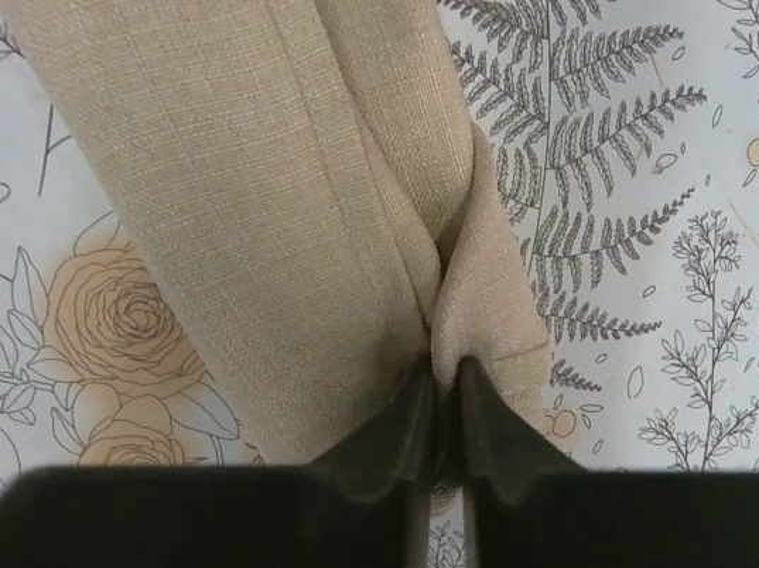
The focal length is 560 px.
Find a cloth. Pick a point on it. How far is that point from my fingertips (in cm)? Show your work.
Where the fingertips would meet: at (447, 371), depth: about 14.9 cm
Cloth: at (262, 106), depth: about 12.3 cm
Ahead = object depth - fingertip depth = 12.3 - 14.9 = -2.6 cm
Right of the fingertips: about -4.1 cm
Down from the fingertips: about -6.2 cm
Distance = sqrt(ahead^2 + right^2 + down^2) = sqrt((-2.6)^2 + (-4.1)^2 + (-6.2)^2) = 7.9 cm
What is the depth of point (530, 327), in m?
0.15
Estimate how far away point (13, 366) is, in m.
0.14
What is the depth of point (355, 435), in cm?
9.2
